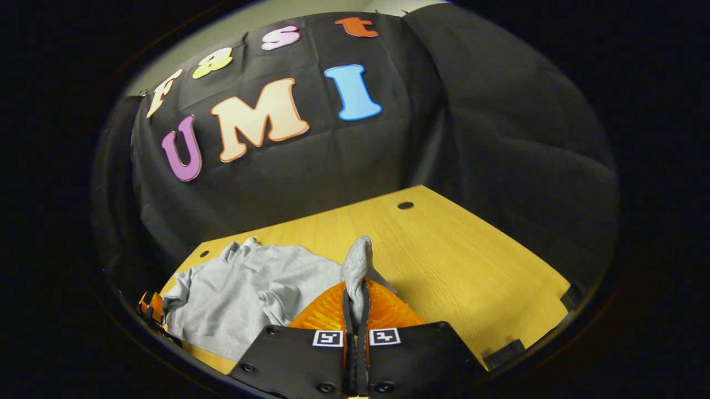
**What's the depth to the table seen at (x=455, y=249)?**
Its depth is about 33.8 cm.

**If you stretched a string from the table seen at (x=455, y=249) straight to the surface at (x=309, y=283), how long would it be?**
32.8 cm or so.

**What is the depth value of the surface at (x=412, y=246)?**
Looks like 39.1 cm.

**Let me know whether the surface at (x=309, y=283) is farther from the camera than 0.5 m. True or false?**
False

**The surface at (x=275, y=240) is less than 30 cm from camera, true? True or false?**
False

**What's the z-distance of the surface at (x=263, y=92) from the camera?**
It's about 47.6 cm away.

